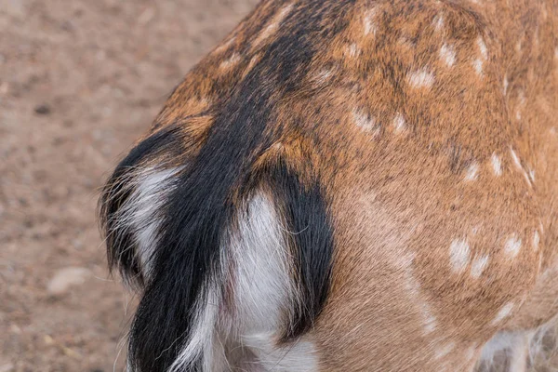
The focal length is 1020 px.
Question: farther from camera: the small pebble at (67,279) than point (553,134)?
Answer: yes

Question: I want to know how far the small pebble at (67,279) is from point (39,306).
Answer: I get 2.3 inches.

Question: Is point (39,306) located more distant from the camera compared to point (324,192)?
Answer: yes

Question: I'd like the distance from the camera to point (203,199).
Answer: Somewhere near 32.0 inches.

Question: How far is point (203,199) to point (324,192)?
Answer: 3.8 inches

